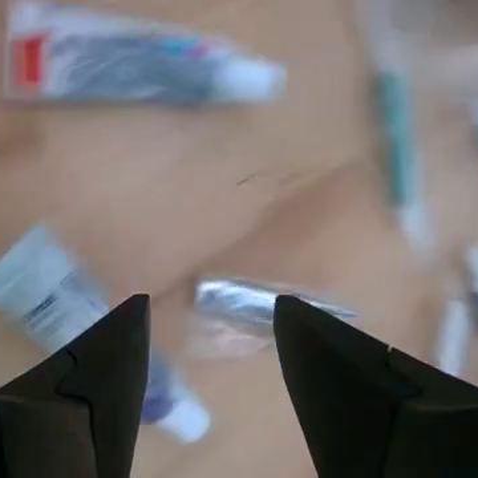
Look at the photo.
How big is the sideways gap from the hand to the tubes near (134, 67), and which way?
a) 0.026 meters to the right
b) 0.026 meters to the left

b) 0.026 meters to the left

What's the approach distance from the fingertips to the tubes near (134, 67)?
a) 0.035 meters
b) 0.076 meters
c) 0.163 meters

b) 0.076 meters

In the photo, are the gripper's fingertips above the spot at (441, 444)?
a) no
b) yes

b) yes

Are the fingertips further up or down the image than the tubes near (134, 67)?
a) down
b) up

a) down

